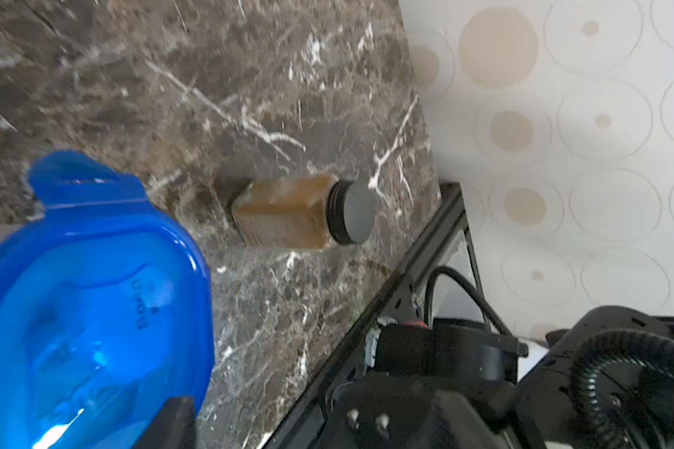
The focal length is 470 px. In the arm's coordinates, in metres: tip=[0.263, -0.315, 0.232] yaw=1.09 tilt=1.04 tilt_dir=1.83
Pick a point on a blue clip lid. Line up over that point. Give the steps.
Blue clip lid: at (70, 355)
Spot straight below the gripper: (119, 363)
Offset right in the image ≈ -0.014 m
Offset up in the image ≈ 0.004 m
Image right, in the arm's axes = (cos(yaw), sin(yaw)) = (cos(1.09), sin(1.09)) = (0.462, 0.887)
Image up, in the arm's axes = (-sin(yaw), cos(yaw)) = (-0.887, 0.462)
Move = offset right · image right + offset up · image up = -0.014 · (0.462, 0.887) + 0.004 · (-0.887, 0.462) = (-0.010, -0.011) m
New position = tip + move = (0.263, -0.315) + (-0.010, -0.011) = (0.253, -0.326) m
Distance to move = √((-0.010)² + (-0.011)²) = 0.015 m
Lined up already (within 0.02 m)? 0.015 < 0.02, so yes
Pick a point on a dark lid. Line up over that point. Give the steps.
Dark lid: at (357, 213)
Spot straight below the gripper: (119, 363)
Offset right in the image ≈ 0.191 m
Offset up in the image ≈ 0.049 m
Image right, in the arm's axes = (cos(yaw), sin(yaw)) = (cos(1.09), sin(1.09)) = (0.462, 0.887)
Image up, in the arm's axes = (-sin(yaw), cos(yaw)) = (-0.887, 0.462)
Move = offset right · image right + offset up · image up = 0.191 · (0.462, 0.887) + 0.049 · (-0.887, 0.462) = (0.045, 0.192) m
New position = tip + move = (0.263, -0.315) + (0.045, 0.192) = (0.308, -0.123) m
Distance to move = √(0.045² + 0.192²) = 0.197 m
Lined up already (within 0.02 m)? 0.197 ≥ 0.02, so no
